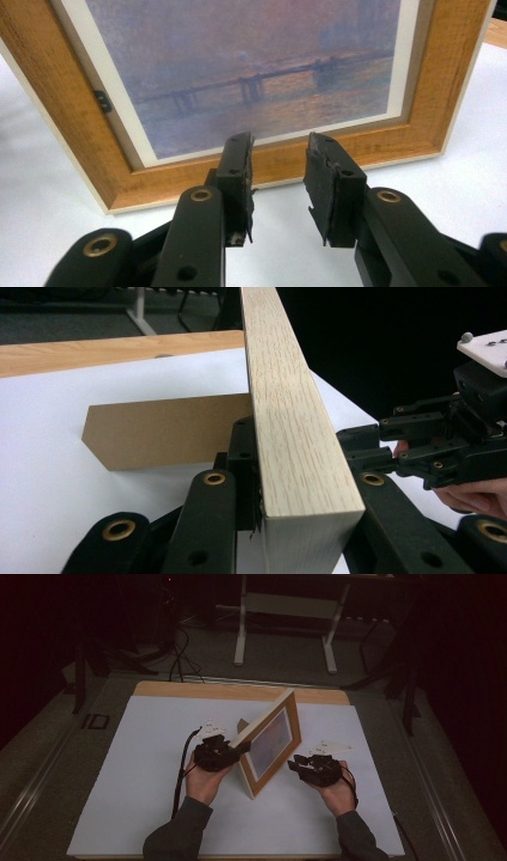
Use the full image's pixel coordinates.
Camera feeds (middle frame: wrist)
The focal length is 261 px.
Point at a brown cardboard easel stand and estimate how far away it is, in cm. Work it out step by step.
Location: (162, 431)
Endpoints: (165, 399), (170, 465)
Apparent size = sqrt((170 - 165)^2 + (465 - 399)^2) = 66 px
Real size ≈ 6.2 cm
Depth = focal length * real size / apparent size = 261 * 6.2 / 66 = 24.5 cm
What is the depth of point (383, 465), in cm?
20.2
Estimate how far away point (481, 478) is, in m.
0.19
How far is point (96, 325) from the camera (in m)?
1.55
